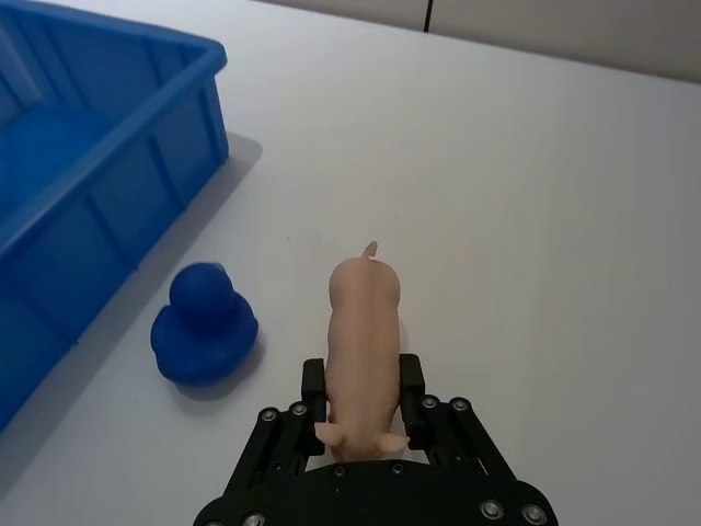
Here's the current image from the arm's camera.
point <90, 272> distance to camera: 20 centimeters
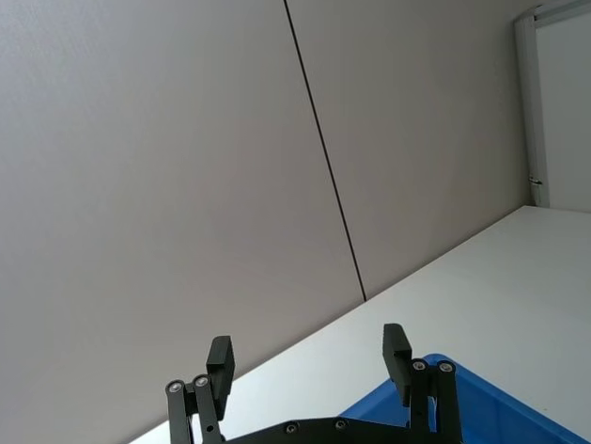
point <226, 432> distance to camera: 43 centimeters
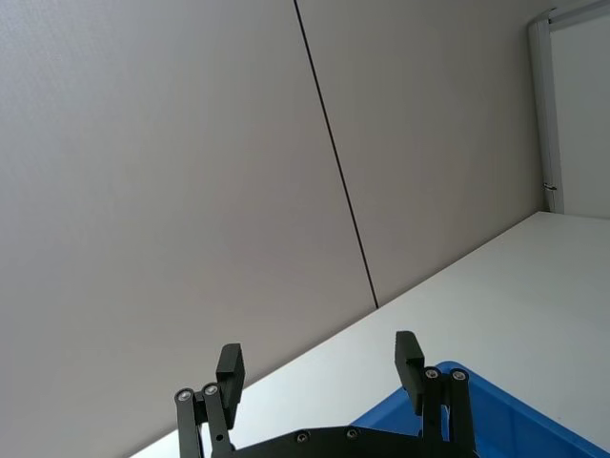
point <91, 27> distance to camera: 38 centimeters
